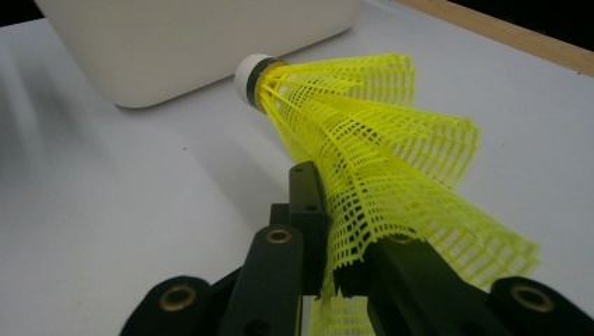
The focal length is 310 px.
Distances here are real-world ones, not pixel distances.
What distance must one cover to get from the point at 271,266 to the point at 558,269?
15.9cm

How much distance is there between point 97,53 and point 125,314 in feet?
0.494

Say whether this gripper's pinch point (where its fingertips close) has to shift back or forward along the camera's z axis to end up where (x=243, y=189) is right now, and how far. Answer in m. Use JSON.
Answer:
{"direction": "forward", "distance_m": 0.066}

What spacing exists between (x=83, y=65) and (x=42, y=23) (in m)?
0.194

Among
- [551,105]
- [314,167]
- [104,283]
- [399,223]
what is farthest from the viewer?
[551,105]

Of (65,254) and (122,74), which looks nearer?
(65,254)

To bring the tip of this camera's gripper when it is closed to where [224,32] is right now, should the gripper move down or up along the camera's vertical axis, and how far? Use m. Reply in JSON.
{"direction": "up", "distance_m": 0.102}

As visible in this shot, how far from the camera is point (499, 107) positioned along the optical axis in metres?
0.225

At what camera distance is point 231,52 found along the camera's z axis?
228mm

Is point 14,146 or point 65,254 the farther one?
point 14,146

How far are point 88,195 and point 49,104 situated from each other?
4.30 inches

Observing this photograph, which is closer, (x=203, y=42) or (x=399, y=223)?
(x=399, y=223)

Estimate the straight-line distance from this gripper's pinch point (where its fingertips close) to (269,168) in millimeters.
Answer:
81

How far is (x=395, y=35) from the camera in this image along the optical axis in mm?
296

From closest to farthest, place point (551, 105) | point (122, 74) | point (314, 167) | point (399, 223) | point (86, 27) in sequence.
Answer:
point (399, 223) → point (314, 167) → point (86, 27) → point (122, 74) → point (551, 105)

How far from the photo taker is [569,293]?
0.454 ft

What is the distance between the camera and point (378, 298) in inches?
2.68

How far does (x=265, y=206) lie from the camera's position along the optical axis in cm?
17.0

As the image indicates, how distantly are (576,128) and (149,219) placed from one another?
28.3 centimetres

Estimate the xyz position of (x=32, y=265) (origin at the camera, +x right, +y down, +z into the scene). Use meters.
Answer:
(-0.130, 0.048, 0.150)

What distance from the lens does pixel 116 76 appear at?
0.646 feet

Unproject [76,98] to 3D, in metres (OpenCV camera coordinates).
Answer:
(-0.172, -0.054, 0.236)

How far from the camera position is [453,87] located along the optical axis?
241mm

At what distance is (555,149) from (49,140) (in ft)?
1.108

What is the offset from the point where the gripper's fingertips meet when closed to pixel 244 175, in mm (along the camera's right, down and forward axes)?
(-40, -2, 73)

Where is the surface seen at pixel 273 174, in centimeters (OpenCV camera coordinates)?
(-1.4, 0.4, 18.6)

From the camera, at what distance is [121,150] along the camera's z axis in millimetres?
200
